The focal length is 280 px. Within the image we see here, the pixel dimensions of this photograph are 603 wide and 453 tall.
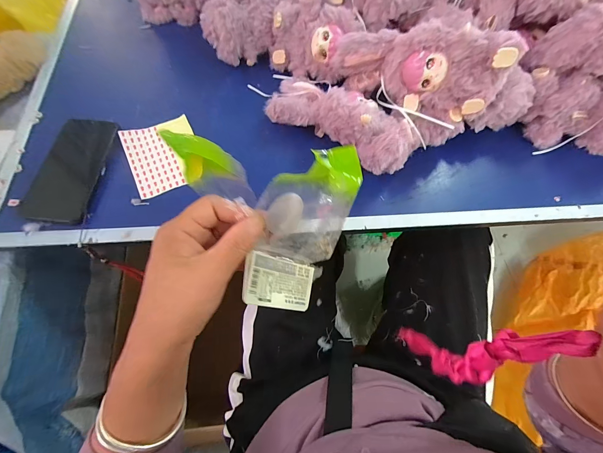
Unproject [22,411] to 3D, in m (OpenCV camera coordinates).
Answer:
(-0.368, 0.243, 0.369)

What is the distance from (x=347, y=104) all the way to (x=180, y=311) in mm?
316

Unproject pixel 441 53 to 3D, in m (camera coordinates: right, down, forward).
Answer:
(0.172, -0.211, 0.344)

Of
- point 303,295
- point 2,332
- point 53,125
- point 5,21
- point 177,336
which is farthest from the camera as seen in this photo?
point 5,21

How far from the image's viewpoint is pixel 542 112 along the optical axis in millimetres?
411

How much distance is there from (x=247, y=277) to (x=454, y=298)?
36.7 centimetres

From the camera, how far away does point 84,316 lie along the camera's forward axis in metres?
0.48

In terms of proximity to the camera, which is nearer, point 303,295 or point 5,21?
point 303,295

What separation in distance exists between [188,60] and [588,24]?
1.905 ft

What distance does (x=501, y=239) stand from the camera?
37.18 inches

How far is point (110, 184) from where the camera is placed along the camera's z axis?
38.6 centimetres

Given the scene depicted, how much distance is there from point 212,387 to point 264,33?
676 mm

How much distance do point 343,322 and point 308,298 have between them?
2.116 ft

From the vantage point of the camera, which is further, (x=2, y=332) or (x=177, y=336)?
(x=2, y=332)

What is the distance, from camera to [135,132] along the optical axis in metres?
0.42

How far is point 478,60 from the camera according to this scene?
328mm

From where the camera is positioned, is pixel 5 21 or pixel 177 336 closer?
pixel 177 336

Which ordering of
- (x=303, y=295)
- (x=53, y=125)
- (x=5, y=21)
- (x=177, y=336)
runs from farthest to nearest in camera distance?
(x=5, y=21), (x=53, y=125), (x=303, y=295), (x=177, y=336)

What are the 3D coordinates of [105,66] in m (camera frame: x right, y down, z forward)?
(-0.342, -0.278, 0.488)

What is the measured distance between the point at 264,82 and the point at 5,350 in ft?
1.70

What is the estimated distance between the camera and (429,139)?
1.359 ft

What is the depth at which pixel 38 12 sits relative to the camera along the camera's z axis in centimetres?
65.2

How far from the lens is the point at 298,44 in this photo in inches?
17.49
